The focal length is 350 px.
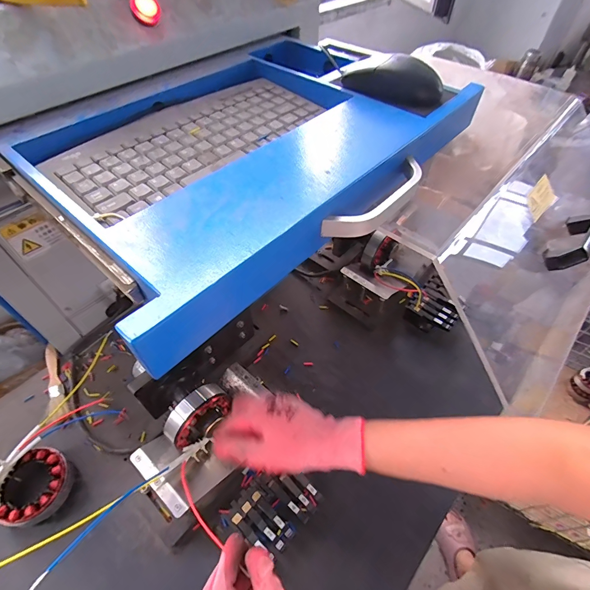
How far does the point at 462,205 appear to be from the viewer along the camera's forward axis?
5.010ft

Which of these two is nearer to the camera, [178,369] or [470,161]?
[178,369]

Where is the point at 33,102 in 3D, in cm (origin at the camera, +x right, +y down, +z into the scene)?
(-25.4, -18.7, 33.9)

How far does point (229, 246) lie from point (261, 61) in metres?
0.35

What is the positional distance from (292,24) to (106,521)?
0.74 metres

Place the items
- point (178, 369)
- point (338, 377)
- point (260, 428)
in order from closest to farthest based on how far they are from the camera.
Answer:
point (260, 428) < point (178, 369) < point (338, 377)

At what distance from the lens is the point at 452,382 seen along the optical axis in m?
0.58

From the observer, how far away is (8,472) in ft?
1.47

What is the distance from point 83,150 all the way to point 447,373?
1.937ft

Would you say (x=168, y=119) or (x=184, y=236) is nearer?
(x=184, y=236)

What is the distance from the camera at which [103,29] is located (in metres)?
0.37

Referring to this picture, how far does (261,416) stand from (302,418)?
0.138 ft

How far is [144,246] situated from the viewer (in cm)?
24.1

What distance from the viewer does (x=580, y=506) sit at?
0.28 meters

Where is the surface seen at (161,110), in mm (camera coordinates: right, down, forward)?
(-153, -212, 402)

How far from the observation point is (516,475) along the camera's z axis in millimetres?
305

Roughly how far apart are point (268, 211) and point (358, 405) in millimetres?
387

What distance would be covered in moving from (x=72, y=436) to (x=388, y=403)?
1.557ft

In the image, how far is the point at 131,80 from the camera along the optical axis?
392 millimetres

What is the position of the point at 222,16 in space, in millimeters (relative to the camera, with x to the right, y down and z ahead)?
(-93, -357, 448)

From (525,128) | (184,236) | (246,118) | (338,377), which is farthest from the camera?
(525,128)

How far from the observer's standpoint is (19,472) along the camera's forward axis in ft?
1.53

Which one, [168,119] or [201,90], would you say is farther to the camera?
[201,90]
